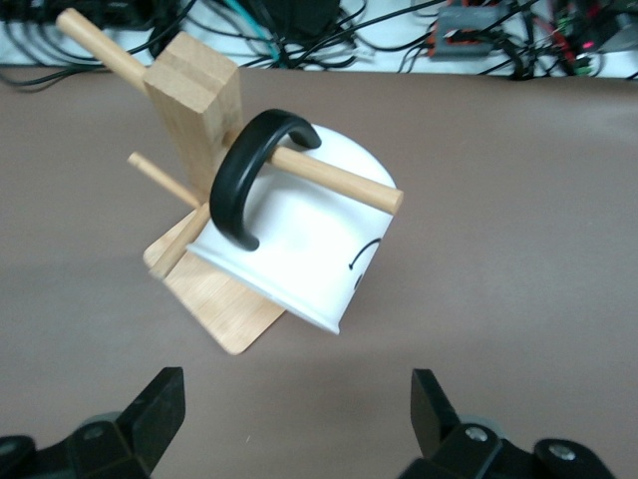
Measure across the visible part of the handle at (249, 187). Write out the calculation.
Physical size ≈ 5.8 cm
Edges: (221, 234), (294, 115)
Size in the image = √((294 − 221)² + (234 − 115)²) = 140 px
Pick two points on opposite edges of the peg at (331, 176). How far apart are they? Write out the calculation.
Physical size ≈ 5.5 cm
Edges: (273, 152), (399, 204)
Size in the image = √((399 − 273)² + (204 − 152)²) = 136 px
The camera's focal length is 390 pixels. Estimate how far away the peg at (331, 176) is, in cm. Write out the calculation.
Depth = focal length × physical size / size in the image = 390 × 5.5 / 136 = 15.8 cm
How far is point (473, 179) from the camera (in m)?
0.534
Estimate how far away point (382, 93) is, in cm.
54.7
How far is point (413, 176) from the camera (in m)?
0.522
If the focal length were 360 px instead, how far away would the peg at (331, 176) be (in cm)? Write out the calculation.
Depth = focal length × physical size / size in the image = 360 × 5.5 / 136 = 14.6 cm
